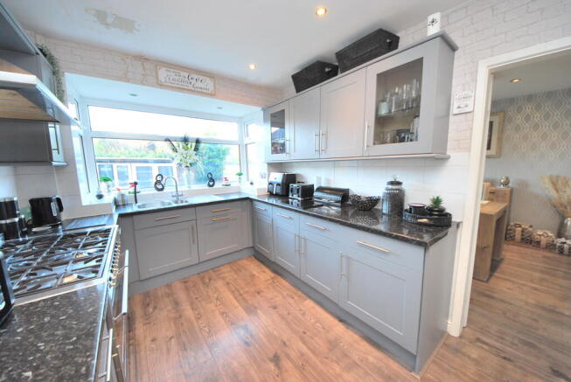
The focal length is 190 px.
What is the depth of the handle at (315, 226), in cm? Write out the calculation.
Endpoints: (306, 223), (326, 229)
Real size: about 19.9 cm
Size in pixels = sqrt((326 - 306)^2 + (229 - 223)^2) = 21 px
Depth = focal length * real size / size in pixels = 190 * 19.9 / 21 = 180.0 cm
